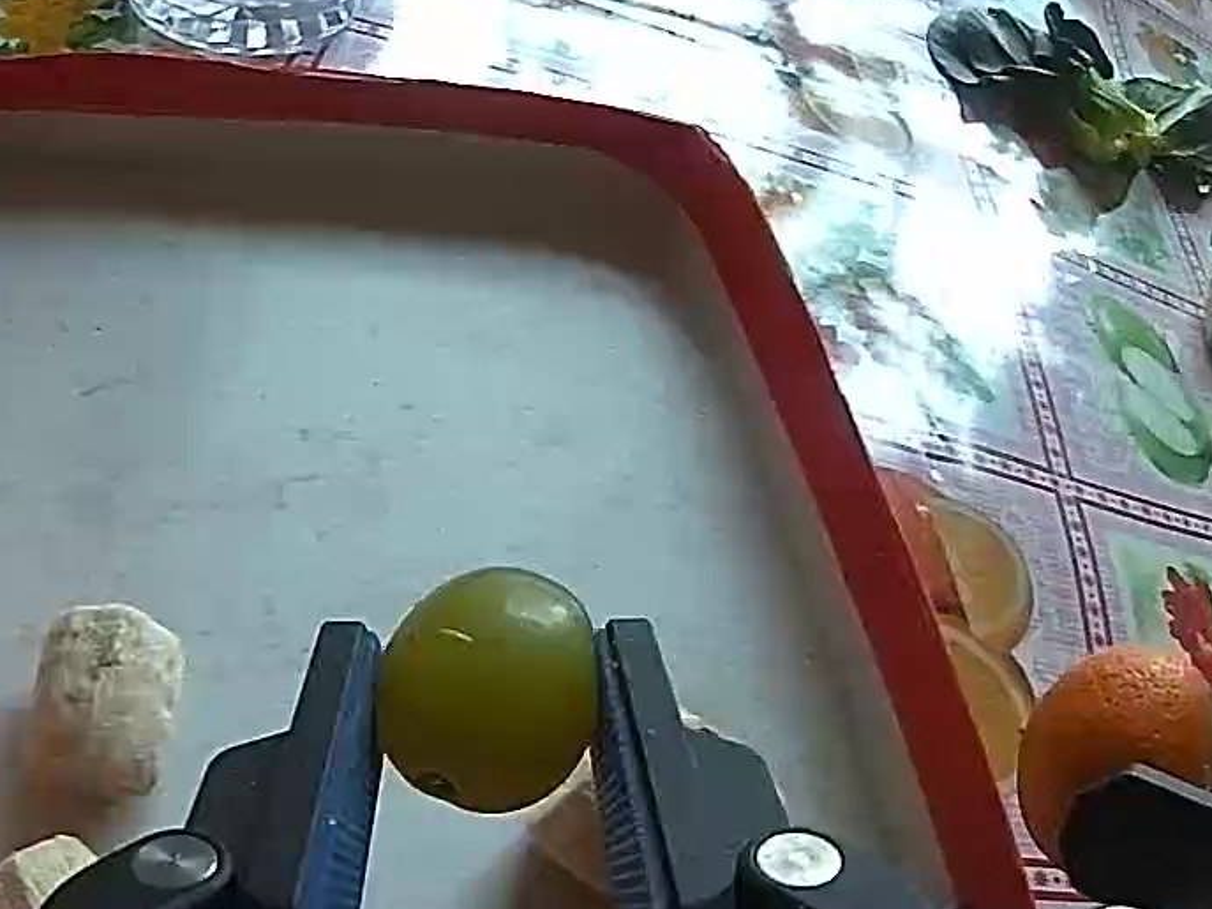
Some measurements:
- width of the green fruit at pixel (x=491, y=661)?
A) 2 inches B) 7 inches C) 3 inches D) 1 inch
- D
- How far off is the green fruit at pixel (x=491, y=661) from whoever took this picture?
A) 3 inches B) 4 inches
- B
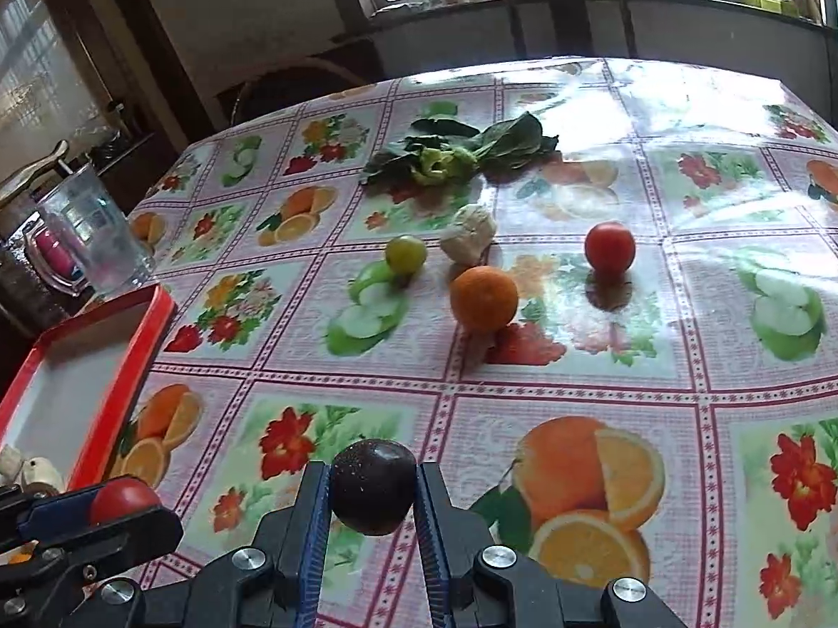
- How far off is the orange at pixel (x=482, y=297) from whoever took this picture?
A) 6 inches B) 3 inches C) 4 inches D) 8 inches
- D
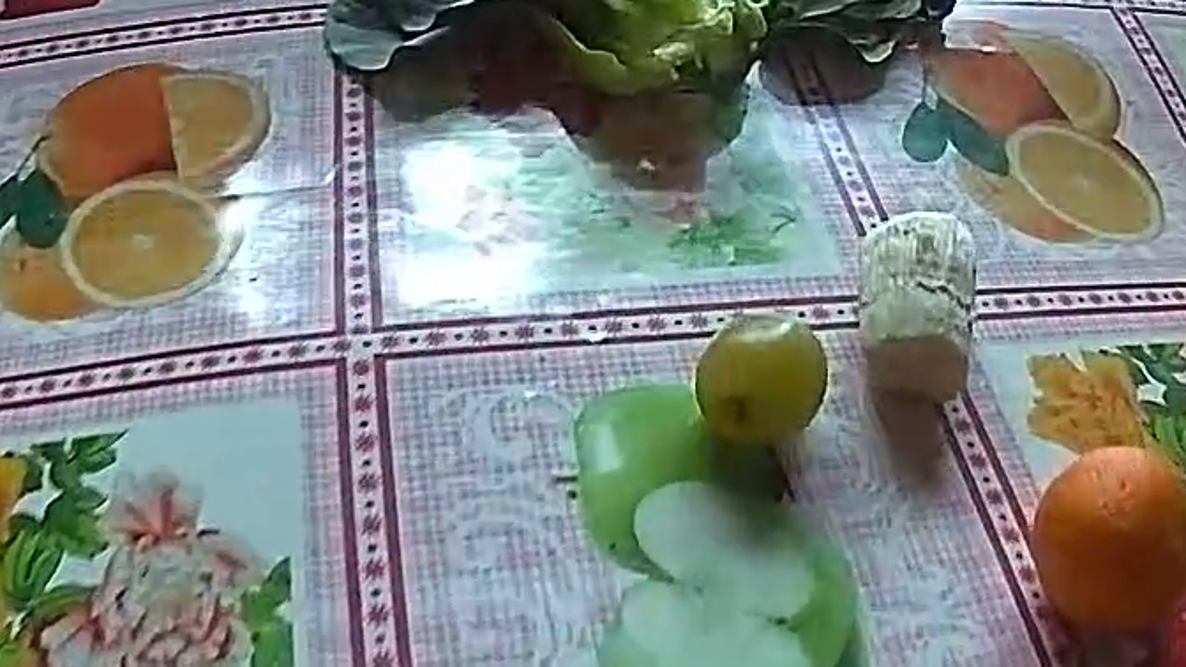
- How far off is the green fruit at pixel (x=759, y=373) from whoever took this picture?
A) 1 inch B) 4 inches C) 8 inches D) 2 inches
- C
